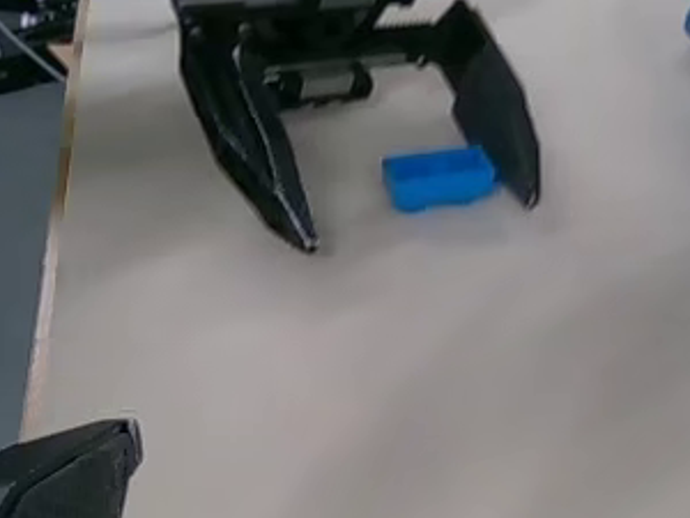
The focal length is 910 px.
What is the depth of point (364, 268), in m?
0.260
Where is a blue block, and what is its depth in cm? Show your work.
Pixel: (456, 178)
Edge pixels: (387, 186), (494, 171)
Size in pixels = √((494 − 387)² + (186 − 171)²) = 108 px
Real size ≈ 3.4 cm
Distance = focal length × real size ÷ size in pixels = 910 × 3.4 ÷ 108 = 28.6 cm
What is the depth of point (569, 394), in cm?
22.5
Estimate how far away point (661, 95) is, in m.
0.337
